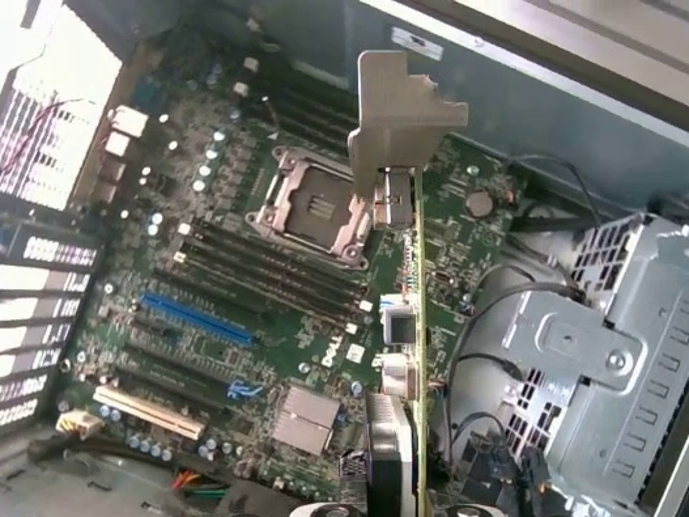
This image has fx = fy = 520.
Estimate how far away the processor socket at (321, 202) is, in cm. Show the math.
Real span ≈ 7.4 cm
Edge pixels: (304, 251), (335, 162)
Span in the image = √((335 − 304)² + (251 − 162)²) = 94 px
Distance = focal length × real span / span in the image = 520 × 7.4 / 94 = 40.9 cm
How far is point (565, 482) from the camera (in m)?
0.322
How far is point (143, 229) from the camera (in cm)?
40.1
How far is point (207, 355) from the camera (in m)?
0.405
